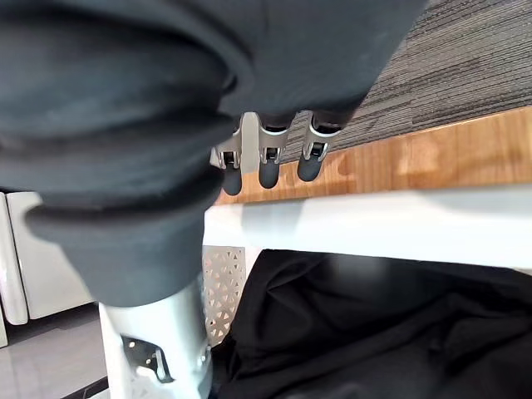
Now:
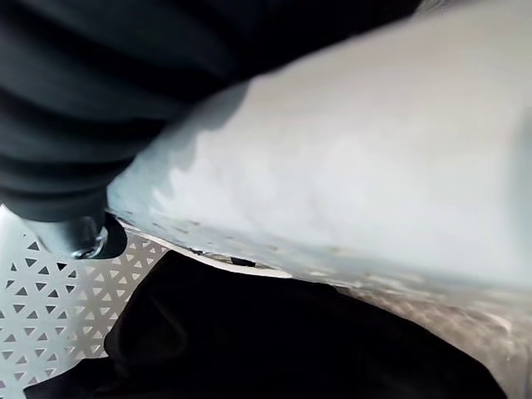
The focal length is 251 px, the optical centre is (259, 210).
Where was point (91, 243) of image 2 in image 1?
on the gripper
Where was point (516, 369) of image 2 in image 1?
out of view
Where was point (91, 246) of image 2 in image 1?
on the gripper
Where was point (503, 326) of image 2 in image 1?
out of view
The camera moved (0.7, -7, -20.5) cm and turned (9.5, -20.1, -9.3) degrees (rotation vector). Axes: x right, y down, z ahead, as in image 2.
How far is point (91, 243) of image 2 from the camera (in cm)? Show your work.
In image 1: it moves with the camera, so can't triangulate
Depth ≈ 10.4 cm
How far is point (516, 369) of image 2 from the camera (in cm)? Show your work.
In image 1: out of view, so can't triangulate
Depth ≈ 12.5 cm
